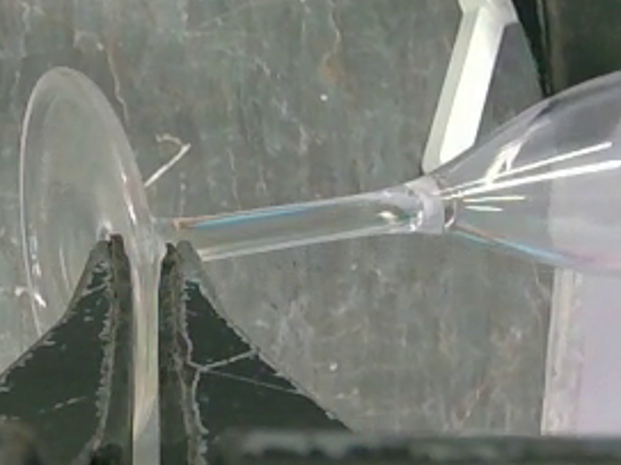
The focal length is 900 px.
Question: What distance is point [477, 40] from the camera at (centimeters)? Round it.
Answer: 73

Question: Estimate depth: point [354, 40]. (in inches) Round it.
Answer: 26

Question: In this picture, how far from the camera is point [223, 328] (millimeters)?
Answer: 104

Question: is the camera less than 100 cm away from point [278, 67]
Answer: Yes.

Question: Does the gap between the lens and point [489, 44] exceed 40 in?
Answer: No.

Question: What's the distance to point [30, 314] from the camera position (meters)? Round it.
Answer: 0.50

